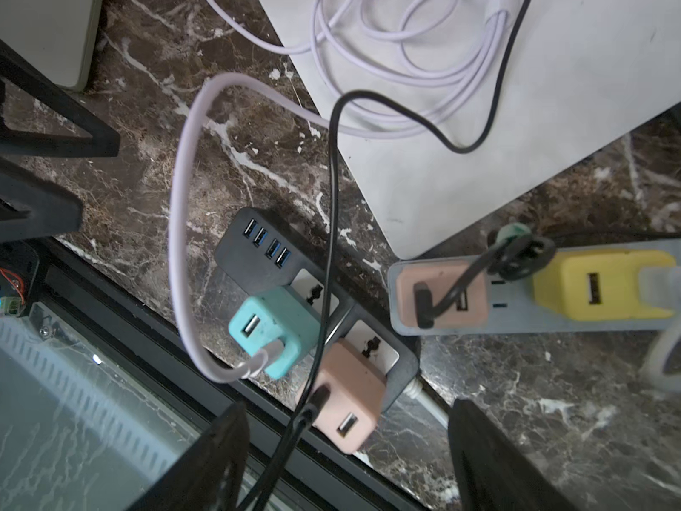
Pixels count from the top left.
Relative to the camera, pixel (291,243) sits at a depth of 7.9 inches.
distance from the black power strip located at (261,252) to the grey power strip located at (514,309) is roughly 6.5 inches
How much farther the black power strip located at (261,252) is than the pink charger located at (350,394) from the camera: 2.5 inches.
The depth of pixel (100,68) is 10.8 inches.
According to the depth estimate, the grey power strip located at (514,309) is 6.4 inches from the camera.
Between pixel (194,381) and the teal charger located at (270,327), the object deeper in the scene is pixel (194,381).
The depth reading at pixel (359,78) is 7.8 inches.
